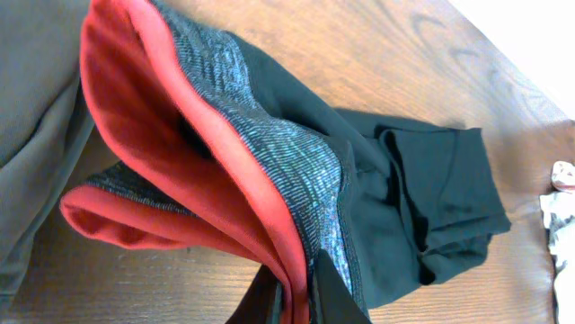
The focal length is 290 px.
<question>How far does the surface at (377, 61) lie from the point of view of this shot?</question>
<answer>34.0 cm</answer>
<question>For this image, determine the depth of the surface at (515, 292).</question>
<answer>45.9 cm</answer>
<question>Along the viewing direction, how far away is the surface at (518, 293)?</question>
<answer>46.7 cm</answer>
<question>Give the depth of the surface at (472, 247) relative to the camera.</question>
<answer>33.9 cm</answer>
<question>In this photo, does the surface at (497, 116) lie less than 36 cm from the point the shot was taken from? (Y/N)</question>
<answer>N</answer>
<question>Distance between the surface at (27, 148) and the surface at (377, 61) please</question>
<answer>32.4 cm</answer>
